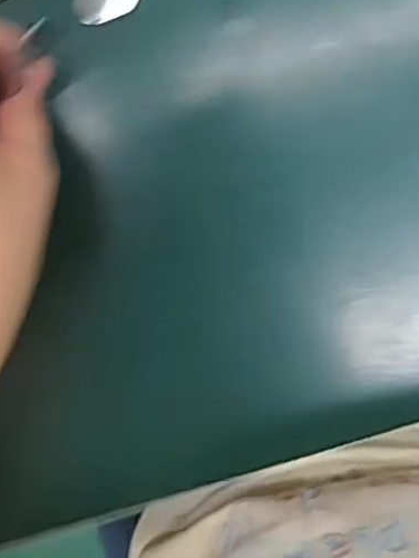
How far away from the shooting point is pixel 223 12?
0.438 metres

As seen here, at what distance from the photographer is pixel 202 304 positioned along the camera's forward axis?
0.541 m

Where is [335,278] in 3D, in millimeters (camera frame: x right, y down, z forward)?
(105, -2, 541)

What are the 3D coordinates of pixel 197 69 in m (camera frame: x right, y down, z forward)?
(-0.009, -0.158, 0.470)

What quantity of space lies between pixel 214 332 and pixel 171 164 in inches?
5.66

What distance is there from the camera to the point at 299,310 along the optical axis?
1.798 ft

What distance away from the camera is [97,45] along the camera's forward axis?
424 mm

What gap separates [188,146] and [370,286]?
189 mm

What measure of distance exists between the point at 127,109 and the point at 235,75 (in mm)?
87

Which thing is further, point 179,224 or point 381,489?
point 179,224

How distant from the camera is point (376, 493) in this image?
30.5 centimetres

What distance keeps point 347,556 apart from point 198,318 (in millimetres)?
288

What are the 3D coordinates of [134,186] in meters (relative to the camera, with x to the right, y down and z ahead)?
(-0.060, -0.073, 0.503)

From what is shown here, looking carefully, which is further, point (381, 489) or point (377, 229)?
point (377, 229)

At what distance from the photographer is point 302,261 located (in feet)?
1.772

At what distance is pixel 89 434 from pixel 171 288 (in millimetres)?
127

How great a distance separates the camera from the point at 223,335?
0.545 m

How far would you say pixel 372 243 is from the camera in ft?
1.724

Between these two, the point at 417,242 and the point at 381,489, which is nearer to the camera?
the point at 381,489

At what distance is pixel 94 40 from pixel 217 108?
0.113 metres

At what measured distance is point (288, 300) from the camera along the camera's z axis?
54.7 centimetres
